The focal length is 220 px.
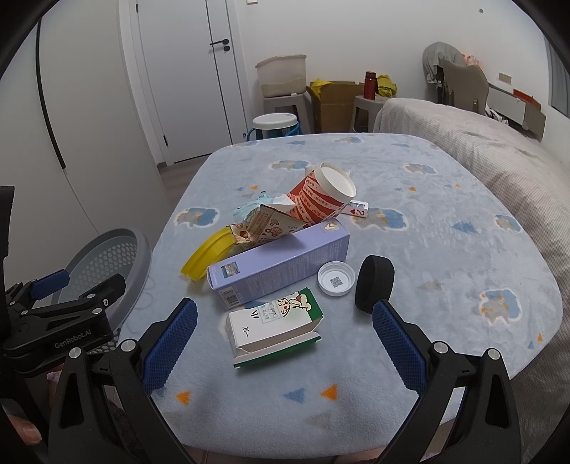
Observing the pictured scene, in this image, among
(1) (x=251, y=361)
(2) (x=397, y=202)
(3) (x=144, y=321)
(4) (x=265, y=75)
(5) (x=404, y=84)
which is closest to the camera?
(1) (x=251, y=361)

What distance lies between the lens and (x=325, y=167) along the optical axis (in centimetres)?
24.0

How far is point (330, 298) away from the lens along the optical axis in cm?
22.0

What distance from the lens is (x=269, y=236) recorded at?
22.1cm

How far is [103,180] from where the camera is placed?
1.849ft

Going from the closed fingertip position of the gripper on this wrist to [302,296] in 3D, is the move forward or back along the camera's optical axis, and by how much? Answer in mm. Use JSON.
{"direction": "forward", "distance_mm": 67}

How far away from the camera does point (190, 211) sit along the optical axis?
369mm

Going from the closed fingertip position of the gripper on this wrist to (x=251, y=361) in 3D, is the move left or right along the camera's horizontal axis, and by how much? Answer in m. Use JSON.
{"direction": "left", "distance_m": 0.029}

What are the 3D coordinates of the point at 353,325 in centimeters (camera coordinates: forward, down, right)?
(19.4, 8.4, 6.7)

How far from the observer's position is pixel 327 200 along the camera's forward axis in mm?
224

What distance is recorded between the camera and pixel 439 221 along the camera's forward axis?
28.4 cm

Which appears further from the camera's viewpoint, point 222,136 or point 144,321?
point 222,136

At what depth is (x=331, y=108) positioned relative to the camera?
1311mm

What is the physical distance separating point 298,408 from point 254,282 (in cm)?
12.6

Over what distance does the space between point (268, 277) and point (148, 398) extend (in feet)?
0.569

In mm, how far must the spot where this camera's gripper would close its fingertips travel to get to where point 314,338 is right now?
61

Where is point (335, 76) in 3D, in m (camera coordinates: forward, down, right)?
(1.386, -1.318, 0.405)

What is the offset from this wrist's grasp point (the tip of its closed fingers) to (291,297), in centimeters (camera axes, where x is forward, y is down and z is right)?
(6.7, 1.7, 0.5)

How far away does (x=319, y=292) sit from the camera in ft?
0.748

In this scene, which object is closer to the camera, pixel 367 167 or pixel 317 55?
pixel 367 167

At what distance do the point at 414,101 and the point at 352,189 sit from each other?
941mm

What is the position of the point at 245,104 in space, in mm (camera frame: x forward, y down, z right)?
(1546, -1113, -330)

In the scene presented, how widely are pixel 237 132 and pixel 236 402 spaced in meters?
1.944

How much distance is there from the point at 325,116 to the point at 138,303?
154.8cm

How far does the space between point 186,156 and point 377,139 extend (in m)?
1.827

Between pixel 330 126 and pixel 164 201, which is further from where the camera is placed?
pixel 330 126

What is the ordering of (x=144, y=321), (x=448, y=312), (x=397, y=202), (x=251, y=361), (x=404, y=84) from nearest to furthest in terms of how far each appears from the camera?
(x=251, y=361) → (x=448, y=312) → (x=144, y=321) → (x=397, y=202) → (x=404, y=84)
